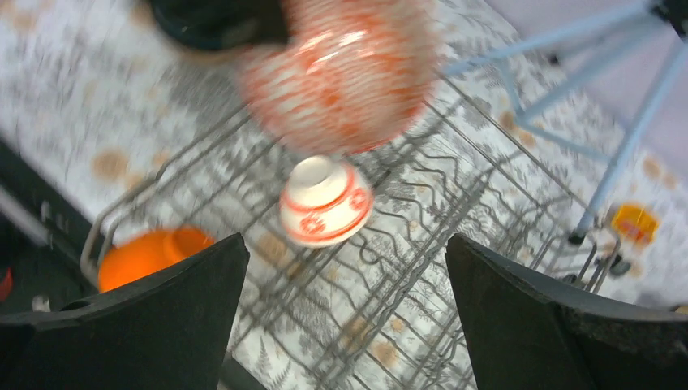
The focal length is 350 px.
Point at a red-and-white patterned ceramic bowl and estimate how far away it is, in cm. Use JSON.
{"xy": [335, 89], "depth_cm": 25.5}
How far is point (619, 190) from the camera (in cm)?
58.9
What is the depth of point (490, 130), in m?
0.560
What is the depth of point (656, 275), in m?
0.557
